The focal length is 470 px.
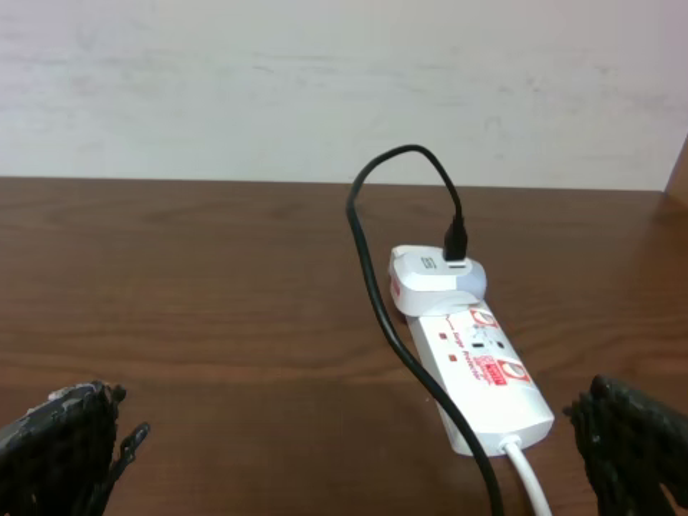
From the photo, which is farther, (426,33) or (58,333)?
(426,33)

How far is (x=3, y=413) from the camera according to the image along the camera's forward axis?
28.2 centimetres

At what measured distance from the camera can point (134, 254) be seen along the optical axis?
1.457 ft

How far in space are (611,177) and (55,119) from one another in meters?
0.73

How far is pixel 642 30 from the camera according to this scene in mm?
560

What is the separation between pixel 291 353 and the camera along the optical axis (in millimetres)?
342

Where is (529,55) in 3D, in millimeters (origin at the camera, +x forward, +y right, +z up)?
(562, 225, 246)

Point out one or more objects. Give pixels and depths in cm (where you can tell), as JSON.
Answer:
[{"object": "white socket", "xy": [479, 364], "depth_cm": 30.6}, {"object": "pale wall", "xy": [285, 86], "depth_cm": 55.3}, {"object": "white lead", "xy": [531, 483], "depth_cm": 24.4}, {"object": "black cable", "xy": [374, 291]}]

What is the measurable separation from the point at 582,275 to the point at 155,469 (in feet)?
1.33

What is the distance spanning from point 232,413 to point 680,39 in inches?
26.23

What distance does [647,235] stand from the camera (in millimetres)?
543

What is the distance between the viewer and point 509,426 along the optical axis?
268 mm

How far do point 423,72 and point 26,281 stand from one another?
474mm

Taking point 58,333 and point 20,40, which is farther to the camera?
point 20,40

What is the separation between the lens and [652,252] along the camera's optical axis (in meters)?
0.51

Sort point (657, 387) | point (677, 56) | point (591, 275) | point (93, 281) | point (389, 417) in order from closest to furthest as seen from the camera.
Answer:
point (389, 417), point (657, 387), point (93, 281), point (591, 275), point (677, 56)

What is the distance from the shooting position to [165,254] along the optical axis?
1.467 ft

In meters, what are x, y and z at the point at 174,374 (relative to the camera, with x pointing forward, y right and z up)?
(0.318, -0.117, -0.080)
